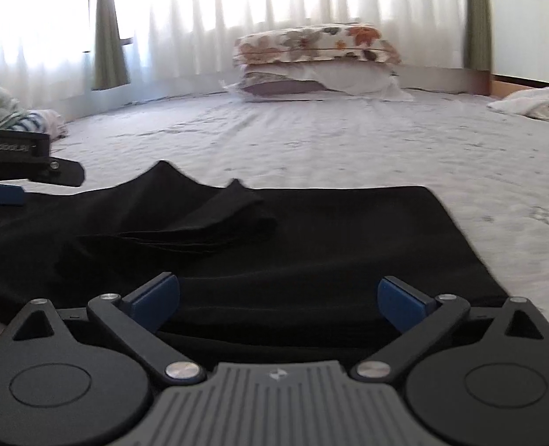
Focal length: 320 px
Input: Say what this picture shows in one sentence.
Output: A dark piece of clothing or cloth lies partly folded on a bed, with black and blue gripper parts in the foreground.
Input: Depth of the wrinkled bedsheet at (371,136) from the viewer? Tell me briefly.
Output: That's 0.67 m.
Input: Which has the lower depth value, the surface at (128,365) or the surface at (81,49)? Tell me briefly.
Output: The surface at (128,365), it seems.
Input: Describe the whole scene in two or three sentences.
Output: A dark piece of fabric, partly folded over on the left, is spread on a pale bedsheet. Behind it are a pillow with a floral pattern and light curtains. Black gripper parts with blue pads run along the bottom edge, and another black and blue piece pokes in at the left.
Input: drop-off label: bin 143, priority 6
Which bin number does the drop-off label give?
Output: Bin 143
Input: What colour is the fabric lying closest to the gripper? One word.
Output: Black
